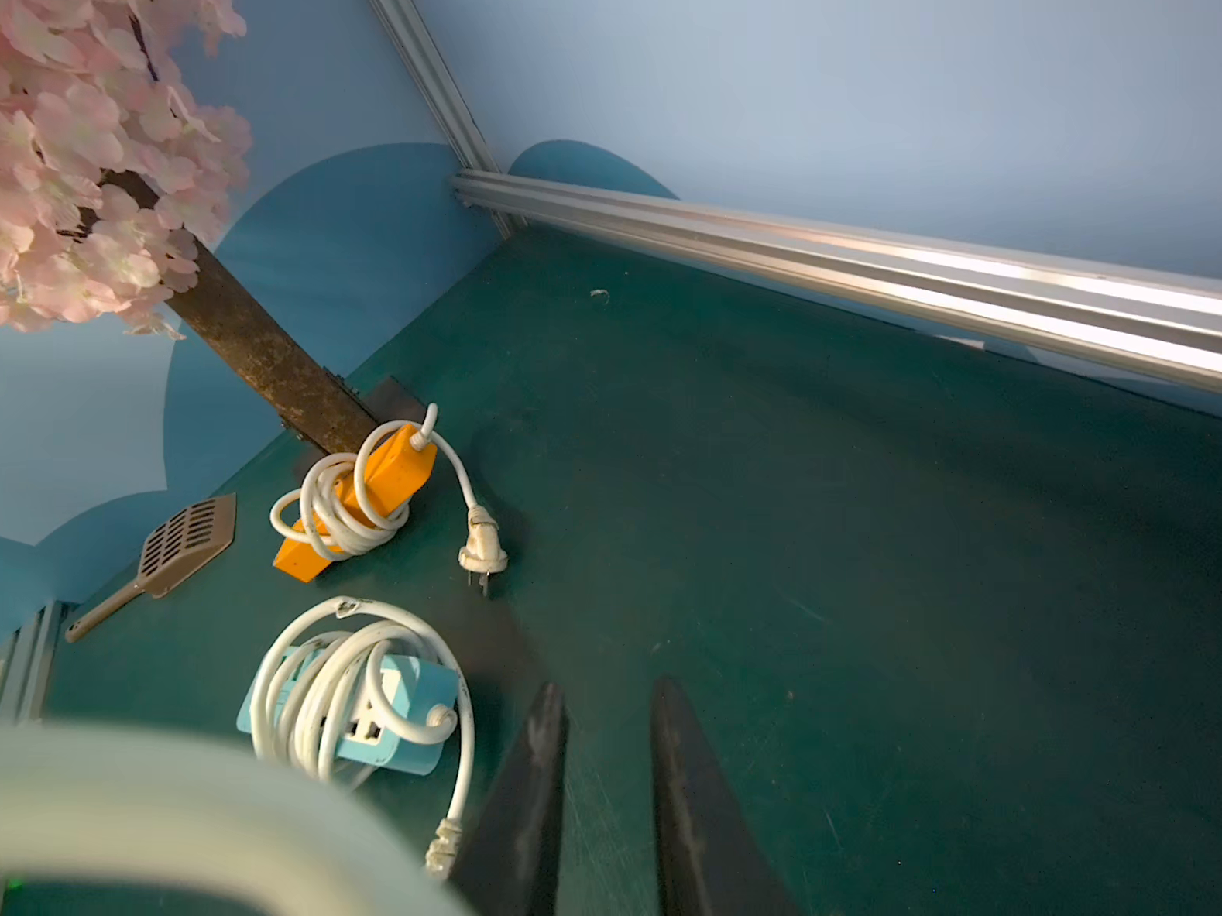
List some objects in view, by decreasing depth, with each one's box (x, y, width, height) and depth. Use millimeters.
brown litter scoop: [65, 495, 170, 148]; 569 mm
orange power strip: [273, 424, 164, 158]; 414 mm
light blue power strip: [236, 647, 222, 128]; 286 mm

